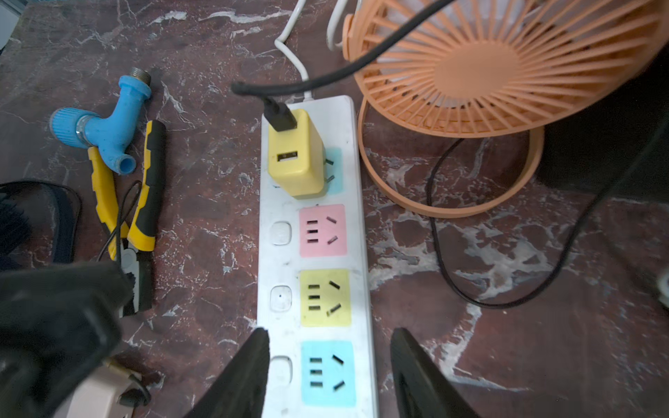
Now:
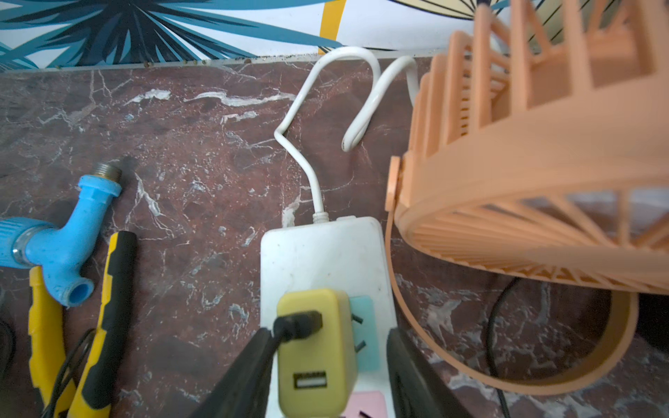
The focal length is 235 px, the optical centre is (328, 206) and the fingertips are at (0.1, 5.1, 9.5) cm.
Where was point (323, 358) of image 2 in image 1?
[296, 144]
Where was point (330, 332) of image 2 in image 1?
[300, 132]
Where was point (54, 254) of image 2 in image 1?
[106, 134]
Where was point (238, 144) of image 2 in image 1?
[245, 54]
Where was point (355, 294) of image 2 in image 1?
[329, 146]
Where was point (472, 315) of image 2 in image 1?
[420, 174]
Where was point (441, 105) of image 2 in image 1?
out of view
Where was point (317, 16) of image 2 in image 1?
out of view
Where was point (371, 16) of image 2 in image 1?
out of view
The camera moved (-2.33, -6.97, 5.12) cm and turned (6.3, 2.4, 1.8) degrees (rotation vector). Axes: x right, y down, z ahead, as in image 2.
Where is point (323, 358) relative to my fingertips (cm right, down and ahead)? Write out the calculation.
Same point in image 1: (296, 144)
Lens distortion: small, but non-square pixels can throw off triangulation
Depth ≈ 8.6 cm
Right of the camera ≈ -0.2 cm
Down from the camera ≈ 5.2 cm
Offset = (right, down, depth) - fingertips = (-0.2, 5.2, 8.6) - (0.1, 5.1, 9.5) = (-0.3, 0.1, -0.9) cm
Between the fingers? yes
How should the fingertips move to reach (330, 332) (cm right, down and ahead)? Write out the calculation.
Same point in image 1: (300, 132)
Lens distortion: small, but non-square pixels can throw off triangulation
Depth ≈ 8.8 cm
Right of the camera ≈ 0.1 cm
Down from the camera ≈ 4.4 cm
Offset = (right, down, depth) - fingertips = (0.1, 4.4, 8.8) - (0.1, 5.1, 9.5) = (0.0, -0.7, -0.7) cm
Between the fingers? yes
